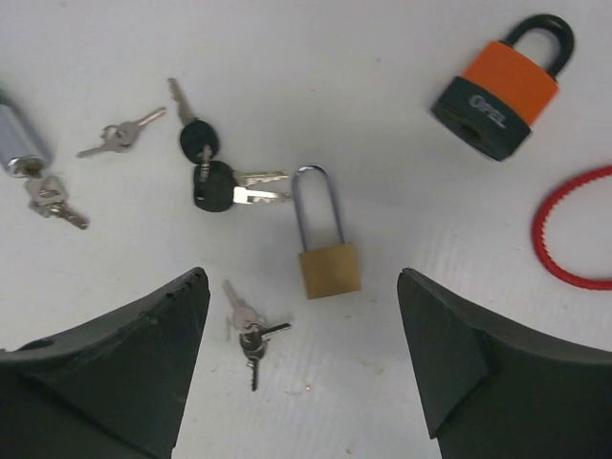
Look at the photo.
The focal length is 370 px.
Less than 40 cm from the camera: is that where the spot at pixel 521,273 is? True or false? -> True
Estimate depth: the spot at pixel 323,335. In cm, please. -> In camera coordinates, the spot at pixel 323,335 has a depth of 21.1 cm.
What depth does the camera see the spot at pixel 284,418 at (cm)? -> In camera coordinates, the spot at pixel 284,418 has a depth of 21.5 cm.
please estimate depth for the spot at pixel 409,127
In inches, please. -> The spot at pixel 409,127 is at a depth of 7.9 in.
